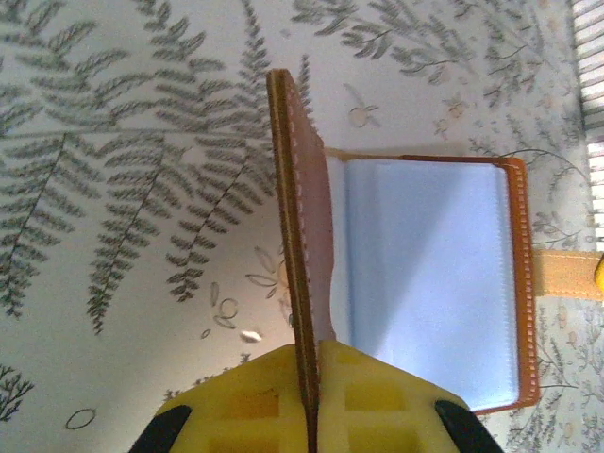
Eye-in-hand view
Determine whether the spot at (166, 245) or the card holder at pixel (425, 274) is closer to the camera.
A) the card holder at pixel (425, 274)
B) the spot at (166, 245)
B)
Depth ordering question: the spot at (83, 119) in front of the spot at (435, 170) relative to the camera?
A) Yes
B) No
A)
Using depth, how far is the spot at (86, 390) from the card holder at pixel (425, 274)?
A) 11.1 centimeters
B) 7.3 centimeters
A)
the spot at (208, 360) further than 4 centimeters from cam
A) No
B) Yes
B)
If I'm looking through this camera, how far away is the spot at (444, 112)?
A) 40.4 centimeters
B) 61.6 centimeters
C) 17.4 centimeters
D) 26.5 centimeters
C)
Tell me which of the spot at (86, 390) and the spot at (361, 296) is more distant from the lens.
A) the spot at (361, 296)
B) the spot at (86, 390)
A)
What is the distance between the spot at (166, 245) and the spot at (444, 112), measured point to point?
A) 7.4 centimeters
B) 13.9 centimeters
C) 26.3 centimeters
B)
